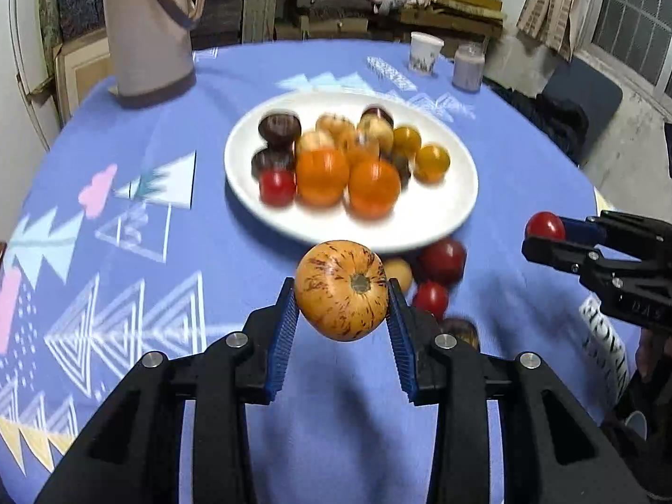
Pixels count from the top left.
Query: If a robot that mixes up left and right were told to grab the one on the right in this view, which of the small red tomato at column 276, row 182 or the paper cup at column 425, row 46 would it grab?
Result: the small red tomato
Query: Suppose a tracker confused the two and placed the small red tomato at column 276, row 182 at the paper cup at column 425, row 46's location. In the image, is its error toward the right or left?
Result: right
